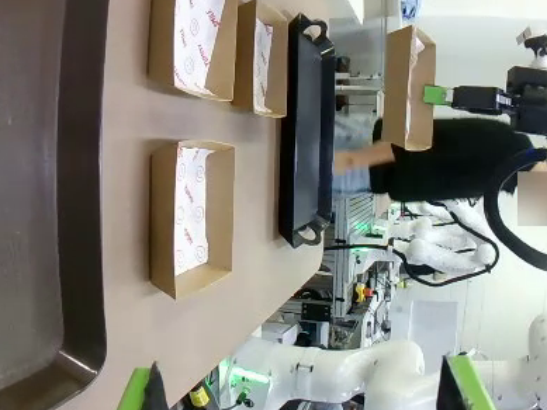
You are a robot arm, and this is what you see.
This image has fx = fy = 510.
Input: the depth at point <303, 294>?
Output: Depth: 283.9 centimetres.
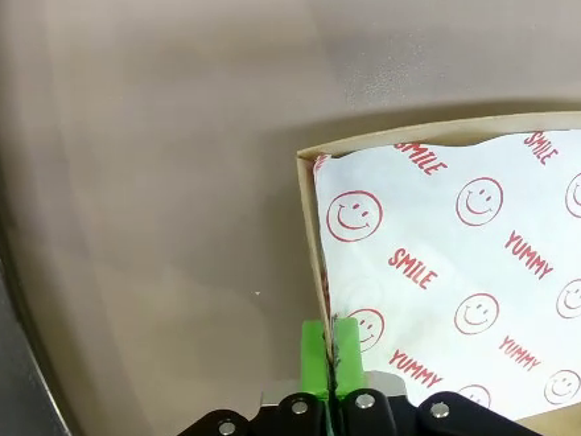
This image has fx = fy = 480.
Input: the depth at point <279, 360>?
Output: Depth: 17.5 centimetres.
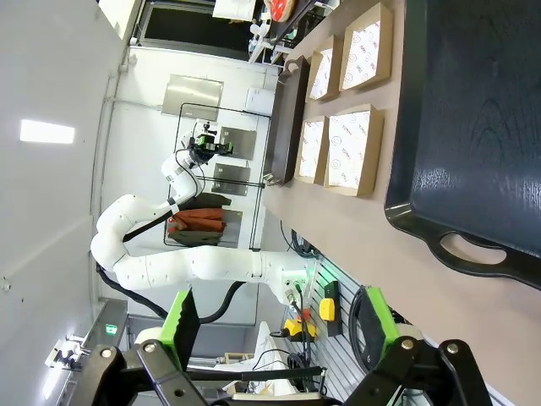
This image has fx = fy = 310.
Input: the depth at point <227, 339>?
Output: Depth: 443.3 centimetres.
